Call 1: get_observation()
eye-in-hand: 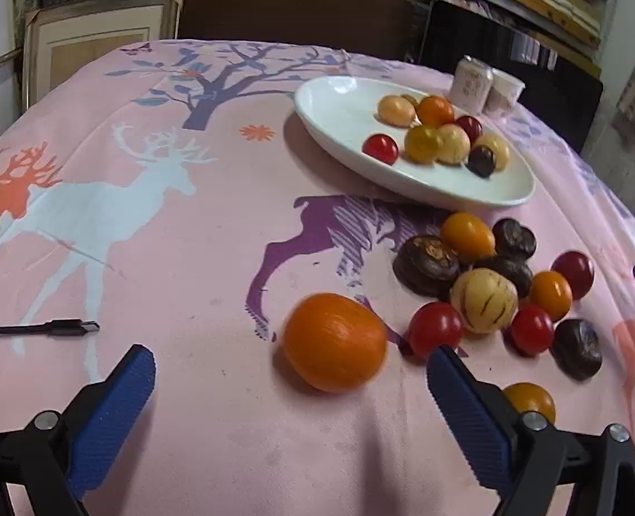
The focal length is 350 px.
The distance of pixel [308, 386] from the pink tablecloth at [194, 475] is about 6.6 centimeters.
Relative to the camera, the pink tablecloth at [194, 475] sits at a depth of 11.2 centimeters.
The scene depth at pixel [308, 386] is 15.3 centimeters.
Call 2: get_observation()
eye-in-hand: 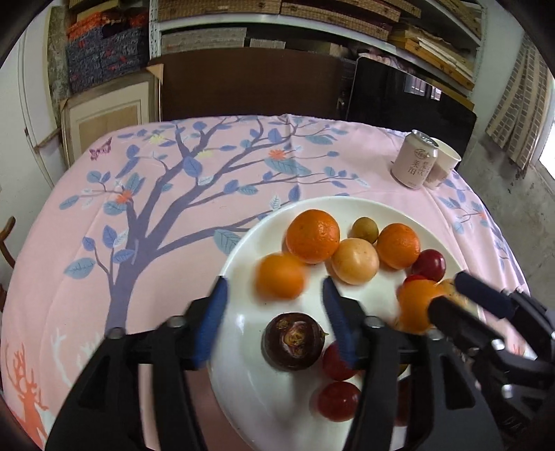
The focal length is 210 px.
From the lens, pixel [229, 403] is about 8.7 centimeters away.
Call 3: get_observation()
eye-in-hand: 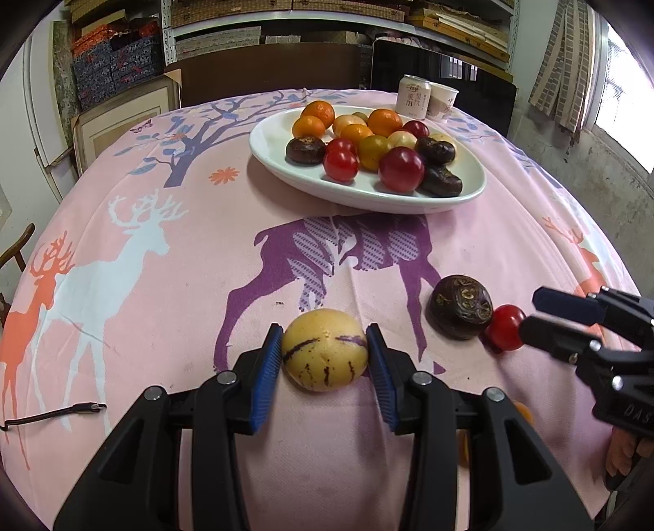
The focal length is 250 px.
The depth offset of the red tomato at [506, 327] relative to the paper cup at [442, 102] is -27.3 centimeters.
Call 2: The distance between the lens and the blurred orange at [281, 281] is 14.5 centimeters.
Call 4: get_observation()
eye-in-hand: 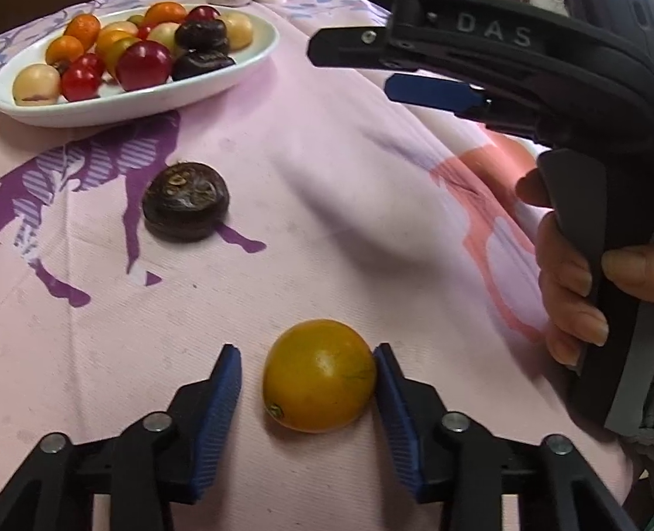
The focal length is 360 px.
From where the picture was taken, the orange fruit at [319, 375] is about 10.5 centimeters away.
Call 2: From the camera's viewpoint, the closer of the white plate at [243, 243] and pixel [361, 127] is the white plate at [243, 243].
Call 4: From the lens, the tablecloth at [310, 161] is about 21.1 centimeters away.
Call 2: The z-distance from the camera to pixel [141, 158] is 27.7 centimeters.
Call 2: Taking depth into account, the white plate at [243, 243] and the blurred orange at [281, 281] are 4.1 centimeters apart.
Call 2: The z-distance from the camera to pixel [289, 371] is 12.6 centimeters.
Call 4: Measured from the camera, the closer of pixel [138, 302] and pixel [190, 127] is pixel [138, 302].
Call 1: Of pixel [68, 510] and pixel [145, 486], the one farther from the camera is pixel [145, 486].
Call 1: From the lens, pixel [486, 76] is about 46.2 centimeters away.
